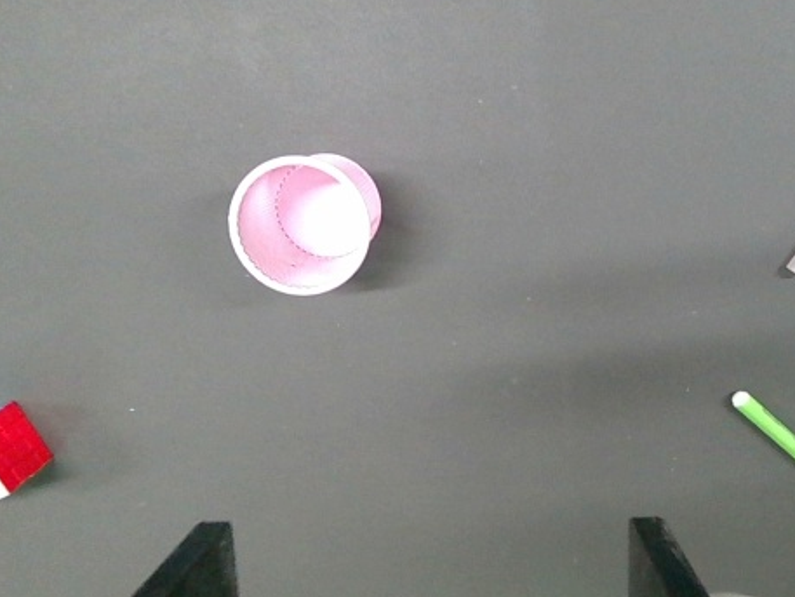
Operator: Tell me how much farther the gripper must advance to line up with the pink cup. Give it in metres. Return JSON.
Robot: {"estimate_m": 0.366}
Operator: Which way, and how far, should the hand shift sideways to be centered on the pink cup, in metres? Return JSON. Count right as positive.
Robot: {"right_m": -0.124}
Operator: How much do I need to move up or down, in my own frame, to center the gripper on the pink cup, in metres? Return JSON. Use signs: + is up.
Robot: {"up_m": 0.103}
